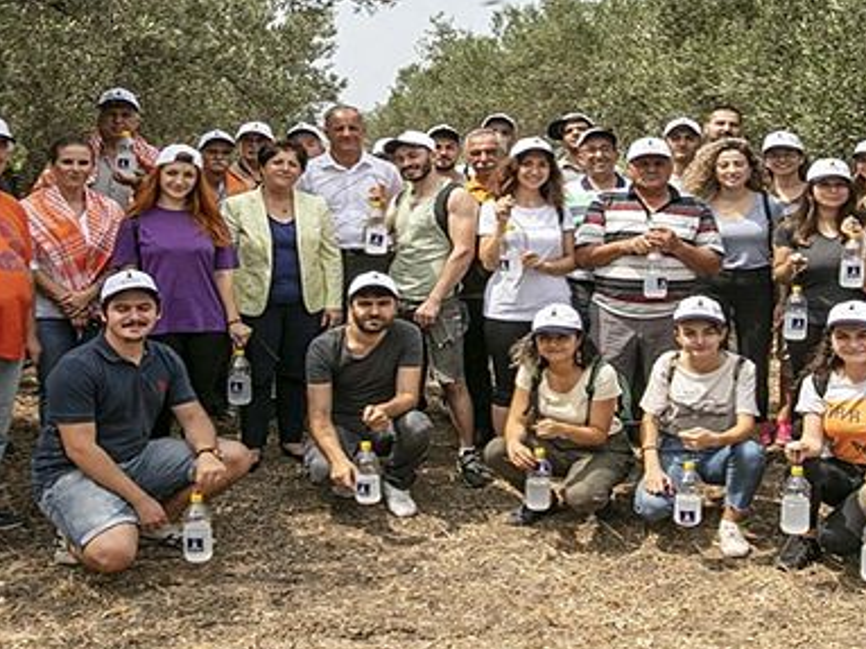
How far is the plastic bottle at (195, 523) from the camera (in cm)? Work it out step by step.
Opposite edges: (197, 491), (197, 564)
True size ≈ 39.5 cm
Size in pixels = 564 − 491 = 73 px
Focal length ≈ 1100 px
Distance from the camera = focal length × true size / size in pixels = 1100 × 39.5 / 73 = 595.2 cm
